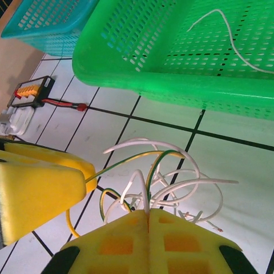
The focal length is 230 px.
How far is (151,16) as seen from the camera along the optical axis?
0.30 meters

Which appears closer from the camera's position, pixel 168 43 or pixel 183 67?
pixel 183 67

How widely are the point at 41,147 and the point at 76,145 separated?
0.19 meters

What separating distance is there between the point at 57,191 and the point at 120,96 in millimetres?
244

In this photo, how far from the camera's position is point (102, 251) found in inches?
2.58

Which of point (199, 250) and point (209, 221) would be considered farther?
point (209, 221)

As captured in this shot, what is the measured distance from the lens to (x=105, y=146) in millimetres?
307

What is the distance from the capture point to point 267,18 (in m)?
0.24

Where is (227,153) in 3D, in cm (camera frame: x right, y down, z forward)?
(8.3, 1.5, 20.5)

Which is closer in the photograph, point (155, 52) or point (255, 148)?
point (255, 148)

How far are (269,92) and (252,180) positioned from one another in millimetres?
103

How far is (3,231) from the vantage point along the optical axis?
0.297 feet

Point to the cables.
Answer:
(172, 170)

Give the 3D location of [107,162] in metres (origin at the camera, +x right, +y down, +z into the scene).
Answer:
(-0.038, 0.032, 0.292)

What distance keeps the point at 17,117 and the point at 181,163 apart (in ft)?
1.27

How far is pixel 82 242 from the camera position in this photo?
66 millimetres

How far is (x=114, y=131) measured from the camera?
0.31 meters

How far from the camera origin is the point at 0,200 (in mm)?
92
